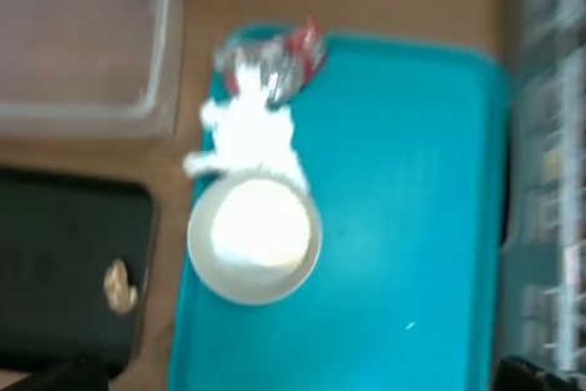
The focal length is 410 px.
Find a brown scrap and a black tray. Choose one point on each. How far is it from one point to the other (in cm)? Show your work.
Brown scrap: at (118, 286), depth ~ 38.1 cm
Black tray: at (10, 272), depth ~ 40.7 cm
Gap in the image plane ~ 12.2 cm
Depth gap = 40.7 - 38.1 = 2.6 cm
Total distance = sqrt(gap in the image plane**2 + depth gap**2) = sqrt(12.2**2 + 2.6**2) = 12.5 cm
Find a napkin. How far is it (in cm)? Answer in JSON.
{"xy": [249, 132], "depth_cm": 39.4}
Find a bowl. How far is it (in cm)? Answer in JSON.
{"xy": [255, 239], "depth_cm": 40.3}
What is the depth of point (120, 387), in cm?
39.9
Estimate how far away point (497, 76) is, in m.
0.42
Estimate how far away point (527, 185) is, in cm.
37.2
